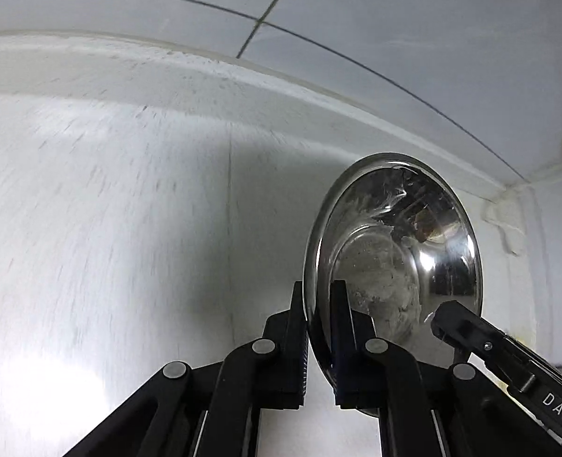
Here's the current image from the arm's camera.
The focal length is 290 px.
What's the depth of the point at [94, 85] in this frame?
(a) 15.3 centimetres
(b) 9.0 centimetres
a
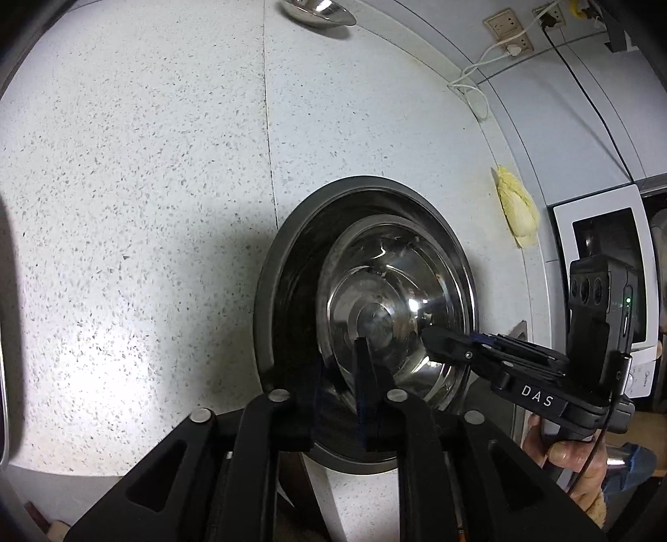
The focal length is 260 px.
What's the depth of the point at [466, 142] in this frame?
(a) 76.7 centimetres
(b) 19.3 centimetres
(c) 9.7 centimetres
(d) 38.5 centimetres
d
